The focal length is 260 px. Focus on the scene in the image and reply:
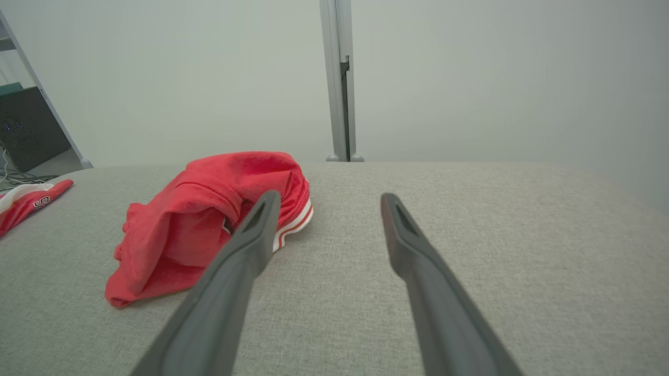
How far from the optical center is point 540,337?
170 millimetres

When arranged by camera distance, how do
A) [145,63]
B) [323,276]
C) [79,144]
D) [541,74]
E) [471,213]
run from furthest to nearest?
[79,144], [145,63], [541,74], [471,213], [323,276]

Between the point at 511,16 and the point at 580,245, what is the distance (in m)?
0.499

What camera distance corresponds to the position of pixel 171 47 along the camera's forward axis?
2.151ft

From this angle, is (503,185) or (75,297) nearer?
(75,297)

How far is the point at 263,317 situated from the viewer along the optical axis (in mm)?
200

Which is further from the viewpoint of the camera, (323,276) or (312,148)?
(312,148)

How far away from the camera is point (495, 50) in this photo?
54.0 cm

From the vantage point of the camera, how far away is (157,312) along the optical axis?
0.210 metres

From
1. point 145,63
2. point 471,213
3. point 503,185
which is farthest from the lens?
point 145,63

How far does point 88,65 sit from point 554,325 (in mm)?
1135

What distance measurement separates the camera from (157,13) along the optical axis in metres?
0.617

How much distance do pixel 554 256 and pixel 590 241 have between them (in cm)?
5.0

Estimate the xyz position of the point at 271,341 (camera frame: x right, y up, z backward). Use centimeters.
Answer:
(-4.5, -11.4, -18.5)

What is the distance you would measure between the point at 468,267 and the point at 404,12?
0.539 meters

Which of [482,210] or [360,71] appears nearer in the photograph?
[482,210]

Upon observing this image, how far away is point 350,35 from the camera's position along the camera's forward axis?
578 millimetres

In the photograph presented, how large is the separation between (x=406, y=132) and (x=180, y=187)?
0.594 metres

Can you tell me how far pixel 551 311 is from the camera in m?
0.184

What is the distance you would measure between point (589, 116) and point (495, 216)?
1.783ft

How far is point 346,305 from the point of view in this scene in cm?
20.4

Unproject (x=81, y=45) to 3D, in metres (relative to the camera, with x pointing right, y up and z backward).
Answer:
(-0.719, 0.400, -0.693)

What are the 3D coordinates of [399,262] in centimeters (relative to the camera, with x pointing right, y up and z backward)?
(2.2, -2.6, -8.4)
